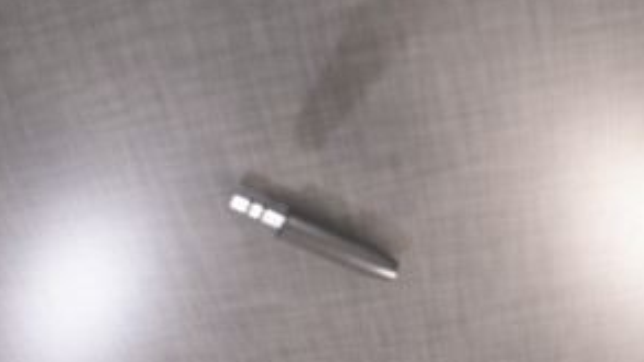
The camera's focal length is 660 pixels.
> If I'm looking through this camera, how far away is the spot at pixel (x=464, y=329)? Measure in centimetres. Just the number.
18.1
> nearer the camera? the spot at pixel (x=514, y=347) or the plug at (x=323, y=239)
plug at (x=323, y=239)
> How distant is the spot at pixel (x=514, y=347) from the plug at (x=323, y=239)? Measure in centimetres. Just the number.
7.1
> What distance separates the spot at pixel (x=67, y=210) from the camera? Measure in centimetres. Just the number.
16.8
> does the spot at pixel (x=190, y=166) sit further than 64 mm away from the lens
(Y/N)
Y
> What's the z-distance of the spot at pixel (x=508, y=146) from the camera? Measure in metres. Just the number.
0.153
